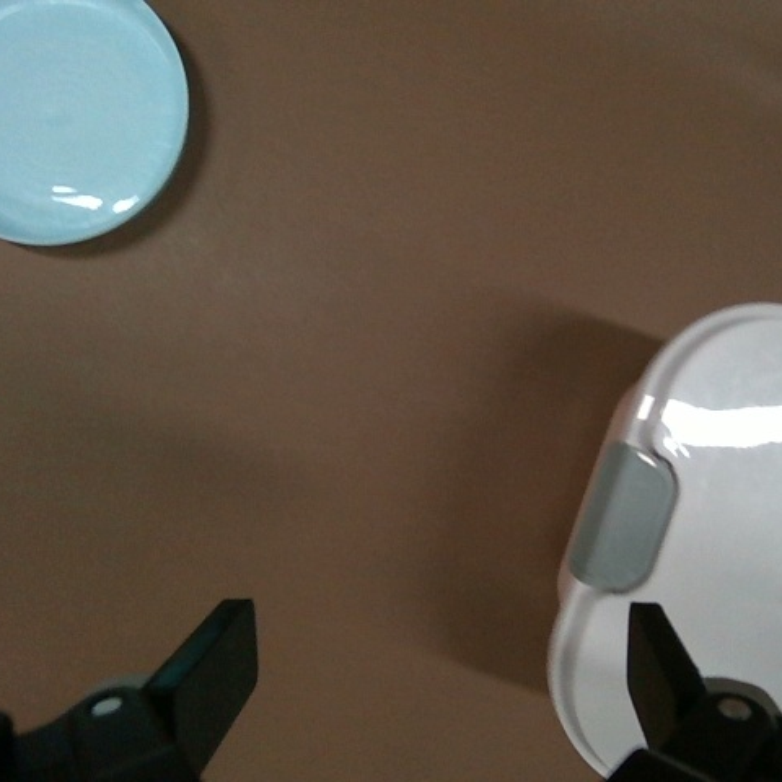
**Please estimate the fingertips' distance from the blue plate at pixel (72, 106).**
~17.6 inches

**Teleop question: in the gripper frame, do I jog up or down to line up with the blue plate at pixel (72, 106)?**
up

